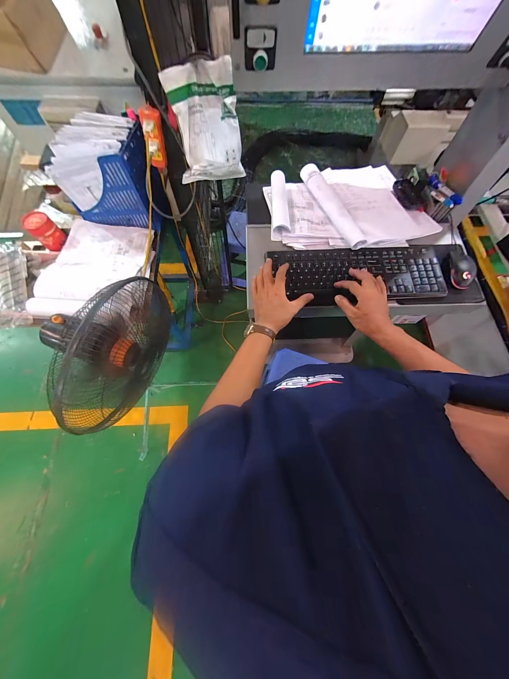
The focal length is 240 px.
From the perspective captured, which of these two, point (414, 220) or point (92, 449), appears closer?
point (414, 220)

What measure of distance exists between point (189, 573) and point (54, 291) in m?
1.008

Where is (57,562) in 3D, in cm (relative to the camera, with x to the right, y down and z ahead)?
(-101.1, 114.8, 121.3)

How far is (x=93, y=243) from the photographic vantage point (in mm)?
928

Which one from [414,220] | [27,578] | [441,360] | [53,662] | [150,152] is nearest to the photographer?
[441,360]

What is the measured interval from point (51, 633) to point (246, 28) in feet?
7.480

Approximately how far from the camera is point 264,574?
8.7 centimetres

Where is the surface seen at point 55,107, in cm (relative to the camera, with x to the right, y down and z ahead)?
(-109.8, -128.1, 130.3)

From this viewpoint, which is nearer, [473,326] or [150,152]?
[150,152]

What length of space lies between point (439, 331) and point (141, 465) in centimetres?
197.8

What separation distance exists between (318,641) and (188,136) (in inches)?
38.32

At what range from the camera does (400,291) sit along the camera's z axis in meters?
0.581

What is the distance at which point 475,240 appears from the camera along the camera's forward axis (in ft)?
4.201

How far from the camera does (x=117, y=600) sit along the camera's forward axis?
48.15 inches

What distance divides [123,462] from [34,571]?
638 mm

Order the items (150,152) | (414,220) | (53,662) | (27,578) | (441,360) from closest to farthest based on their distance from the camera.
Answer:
1. (441,360)
2. (414,220)
3. (150,152)
4. (53,662)
5. (27,578)

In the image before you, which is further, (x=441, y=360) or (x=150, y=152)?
(x=150, y=152)

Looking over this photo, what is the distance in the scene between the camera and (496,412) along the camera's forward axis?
6.34 inches

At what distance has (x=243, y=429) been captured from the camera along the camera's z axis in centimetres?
16.1

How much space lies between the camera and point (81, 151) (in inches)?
31.30

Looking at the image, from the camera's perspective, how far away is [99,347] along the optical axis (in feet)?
1.974

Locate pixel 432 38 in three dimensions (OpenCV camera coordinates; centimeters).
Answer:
(34.3, -58.2, 45.6)

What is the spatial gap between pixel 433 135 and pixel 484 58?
124.2 centimetres
